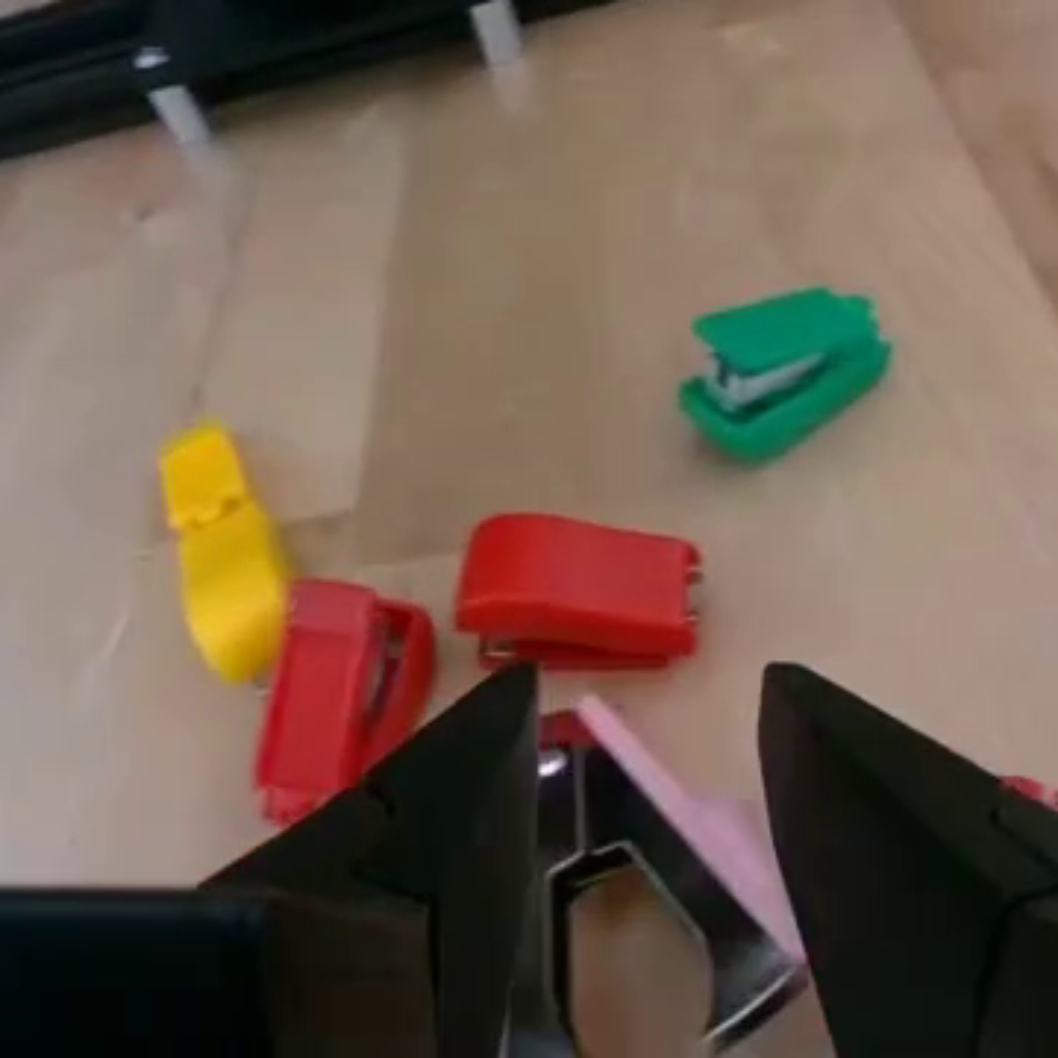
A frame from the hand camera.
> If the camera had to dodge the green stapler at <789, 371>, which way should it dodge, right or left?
left
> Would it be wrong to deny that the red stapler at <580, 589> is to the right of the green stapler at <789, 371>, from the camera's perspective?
no
